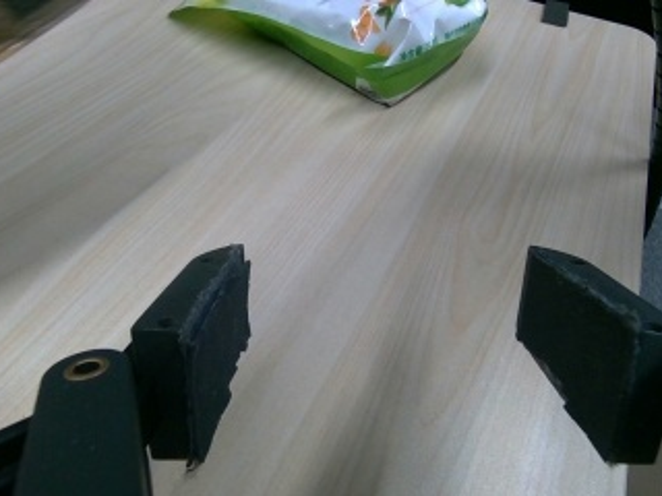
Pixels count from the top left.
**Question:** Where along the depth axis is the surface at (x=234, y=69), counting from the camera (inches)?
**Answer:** 12 in.

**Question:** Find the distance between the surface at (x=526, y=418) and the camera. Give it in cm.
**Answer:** 16 cm.

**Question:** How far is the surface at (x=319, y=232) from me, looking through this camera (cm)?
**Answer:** 21 cm.

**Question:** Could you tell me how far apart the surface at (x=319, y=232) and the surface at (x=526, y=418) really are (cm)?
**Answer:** 12 cm.

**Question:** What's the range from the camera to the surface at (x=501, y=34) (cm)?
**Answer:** 35 cm.

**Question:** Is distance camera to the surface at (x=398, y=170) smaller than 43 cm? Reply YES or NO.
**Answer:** YES.

